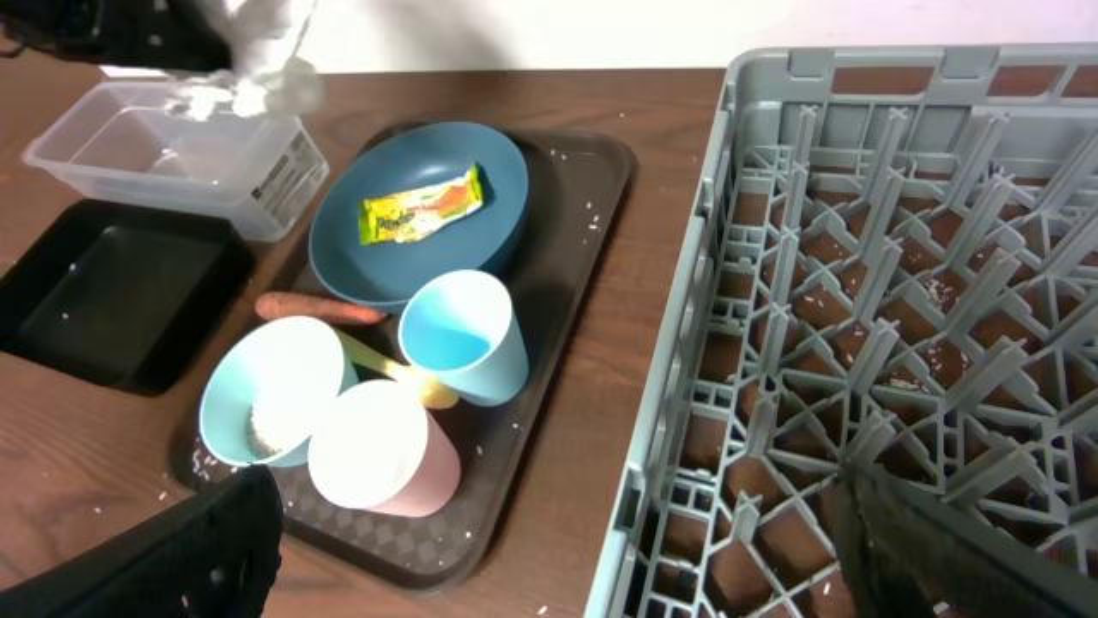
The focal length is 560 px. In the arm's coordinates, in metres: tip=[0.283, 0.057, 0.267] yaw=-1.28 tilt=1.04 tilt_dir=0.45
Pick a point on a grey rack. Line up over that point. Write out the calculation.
Grey rack: at (879, 328)
Spot straight below the gripper: below the picture
Gap right in the picture: about 0.129 m
Gap up in the picture: about 0.128 m
Picture right, in the arm's axes = (cos(yaw), sin(yaw)) = (cos(-1.28), sin(-1.28)) = (0.287, -0.958)
Picture up, in the arm's axes = (-sin(yaw), cos(yaw)) = (0.958, 0.287)
Move = gap right * picture right + gap up * picture up = 0.129 * (0.287, -0.958) + 0.128 * (0.958, 0.287) = (0.160, -0.087) m
Target = tip + move = (0.283, 0.057) + (0.160, -0.087) = (0.443, -0.030) m
Distance to move = sqrt(0.160^2 + (-0.087)^2) = 0.182 m
Lined up before the move (within 0.02 m)? 0.182 >= 0.02, so no
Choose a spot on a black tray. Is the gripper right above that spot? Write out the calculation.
Black tray: at (421, 551)
Spot straight below the gripper: below the picture
Gap right in the picture: about -0.155 m
Gap up in the picture: about 0.045 m
Picture right, in the arm's axes = (cos(yaw), sin(yaw)) = (cos(-1.28), sin(-1.28)) = (0.287, -0.958)
Picture up, in the arm's axes = (-sin(yaw), cos(yaw)) = (0.958, 0.287)
Move = gap right * picture right + gap up * picture up = -0.155 * (0.287, -0.958) + 0.045 * (0.958, 0.287) = (-0.001, 0.161) m
Target = tip + move = (0.283, 0.057) + (-0.001, 0.161) = (0.282, 0.218) m
Distance to move = sqrt((-0.001)^2 + 0.161^2) = 0.161 m
Lined up (within 0.02 m)? 0.161 >= 0.02, so no
